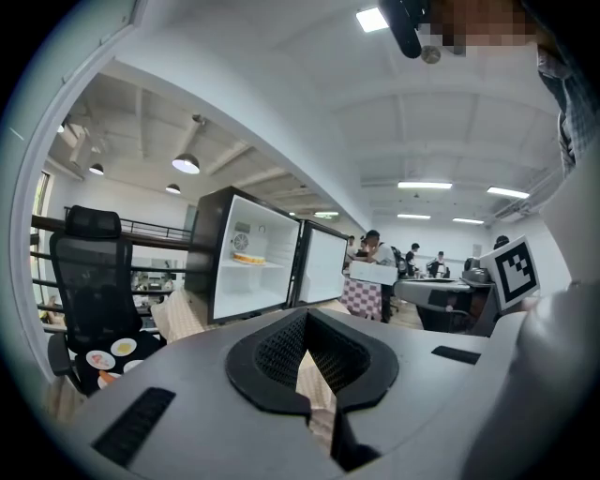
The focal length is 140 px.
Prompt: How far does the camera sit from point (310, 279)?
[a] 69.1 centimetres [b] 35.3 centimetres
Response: [a]

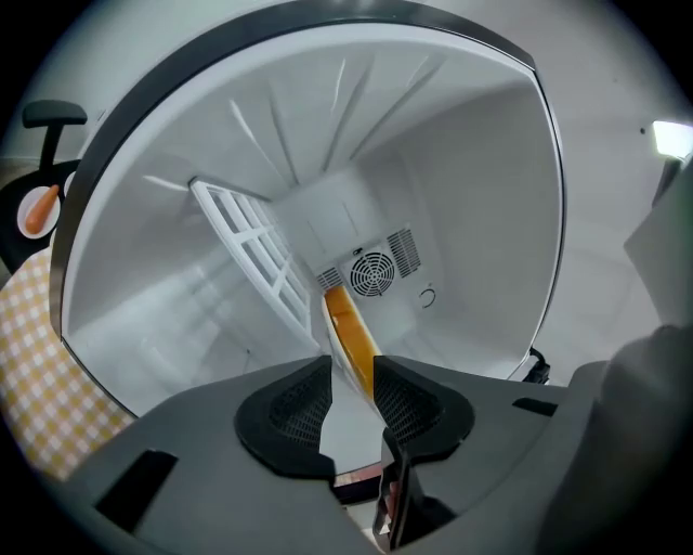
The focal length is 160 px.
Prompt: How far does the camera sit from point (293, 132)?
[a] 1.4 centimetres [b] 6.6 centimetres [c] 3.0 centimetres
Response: [b]

